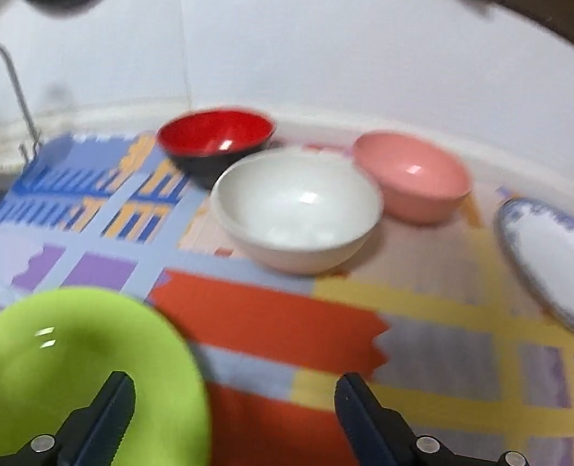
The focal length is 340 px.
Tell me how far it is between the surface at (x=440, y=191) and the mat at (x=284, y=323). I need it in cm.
Roughly 23.2 centimeters
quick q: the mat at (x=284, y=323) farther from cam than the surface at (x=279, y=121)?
Nope
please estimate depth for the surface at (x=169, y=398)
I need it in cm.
Roughly 16.1 centimeters
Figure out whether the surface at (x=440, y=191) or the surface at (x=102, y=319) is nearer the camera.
The surface at (x=102, y=319)
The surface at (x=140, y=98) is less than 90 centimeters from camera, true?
Yep
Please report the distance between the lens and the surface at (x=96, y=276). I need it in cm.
Roughly 25.1 centimeters
